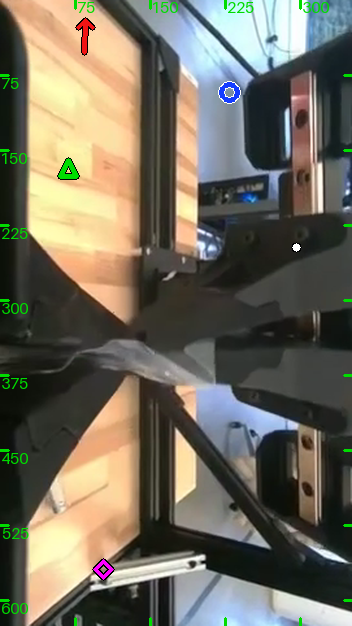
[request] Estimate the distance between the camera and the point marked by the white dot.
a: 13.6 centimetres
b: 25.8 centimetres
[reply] a: 13.6 centimetres
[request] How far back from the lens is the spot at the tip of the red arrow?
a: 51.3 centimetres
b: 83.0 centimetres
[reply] a: 51.3 centimetres
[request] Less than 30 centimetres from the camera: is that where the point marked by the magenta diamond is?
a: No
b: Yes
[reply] a: No
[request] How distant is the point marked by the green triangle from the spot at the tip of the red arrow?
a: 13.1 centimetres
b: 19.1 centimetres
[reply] b: 19.1 centimetres
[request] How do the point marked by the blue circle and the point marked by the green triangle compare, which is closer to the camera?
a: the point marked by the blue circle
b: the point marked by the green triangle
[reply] b: the point marked by the green triangle
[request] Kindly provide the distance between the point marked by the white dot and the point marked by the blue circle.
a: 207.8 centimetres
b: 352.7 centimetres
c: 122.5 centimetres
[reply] b: 352.7 centimetres
